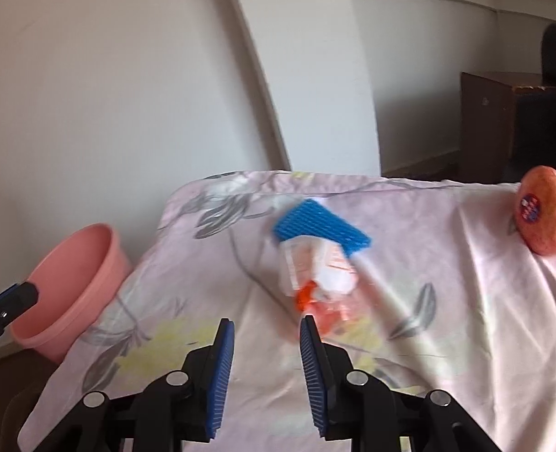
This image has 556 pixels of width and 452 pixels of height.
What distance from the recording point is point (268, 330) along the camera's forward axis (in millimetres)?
210

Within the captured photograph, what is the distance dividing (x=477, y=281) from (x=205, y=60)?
730 mm

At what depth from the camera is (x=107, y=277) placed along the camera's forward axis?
27.7 cm

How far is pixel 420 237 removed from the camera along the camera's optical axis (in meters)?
0.244

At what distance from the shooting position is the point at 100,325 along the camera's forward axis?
9.48 inches

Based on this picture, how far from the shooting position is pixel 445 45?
841 mm

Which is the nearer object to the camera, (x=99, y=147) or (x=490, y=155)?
(x=490, y=155)

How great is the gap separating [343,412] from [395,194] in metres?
0.259

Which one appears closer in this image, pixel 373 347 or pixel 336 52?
pixel 373 347

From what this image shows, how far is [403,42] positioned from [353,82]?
45.9cm

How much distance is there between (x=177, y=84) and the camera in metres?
0.637

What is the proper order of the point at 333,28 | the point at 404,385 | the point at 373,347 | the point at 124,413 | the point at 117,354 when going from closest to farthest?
the point at 124,413 → the point at 404,385 → the point at 373,347 → the point at 117,354 → the point at 333,28

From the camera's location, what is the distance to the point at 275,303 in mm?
231

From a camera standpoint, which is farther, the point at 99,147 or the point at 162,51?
the point at 99,147

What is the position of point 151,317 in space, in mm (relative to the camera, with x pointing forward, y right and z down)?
(249, -125, 88)

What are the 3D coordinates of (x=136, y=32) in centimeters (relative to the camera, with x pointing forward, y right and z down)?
(52.2, -34.3, -50.2)

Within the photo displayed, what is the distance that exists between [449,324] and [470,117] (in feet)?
2.288

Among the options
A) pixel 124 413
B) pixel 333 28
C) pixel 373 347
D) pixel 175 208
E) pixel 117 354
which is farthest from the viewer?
pixel 333 28

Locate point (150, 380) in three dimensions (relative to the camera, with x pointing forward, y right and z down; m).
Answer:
(0.191, -0.106, 0.126)

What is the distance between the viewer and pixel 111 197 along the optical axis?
739mm

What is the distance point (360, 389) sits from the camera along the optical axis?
70 mm

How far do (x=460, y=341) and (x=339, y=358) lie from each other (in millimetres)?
136

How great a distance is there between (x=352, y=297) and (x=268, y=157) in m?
0.673
